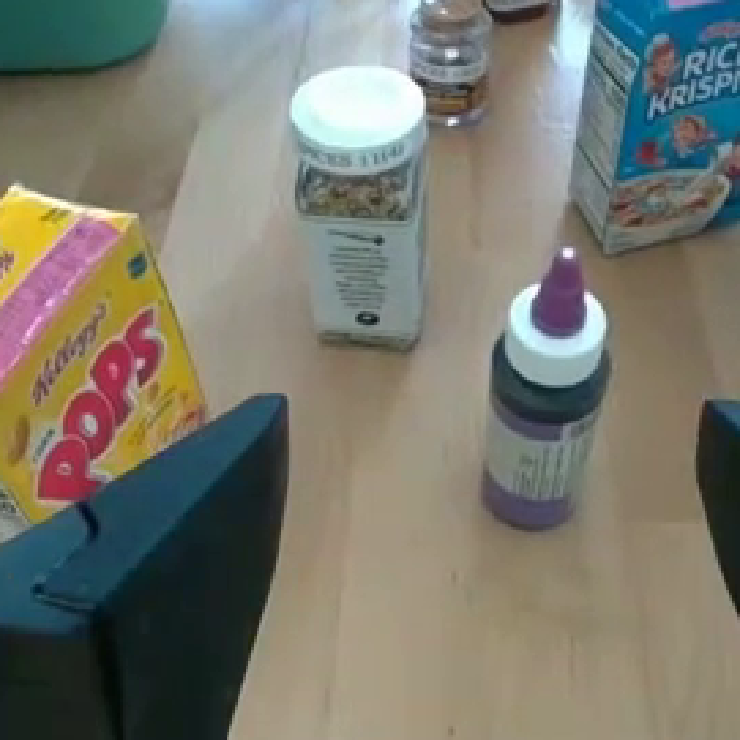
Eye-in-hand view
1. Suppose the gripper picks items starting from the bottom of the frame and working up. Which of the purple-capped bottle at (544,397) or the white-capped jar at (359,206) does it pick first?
the purple-capped bottle
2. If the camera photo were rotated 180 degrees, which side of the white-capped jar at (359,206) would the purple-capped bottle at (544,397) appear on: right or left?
left
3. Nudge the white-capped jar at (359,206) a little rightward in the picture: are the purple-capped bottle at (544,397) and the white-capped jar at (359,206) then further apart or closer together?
closer together
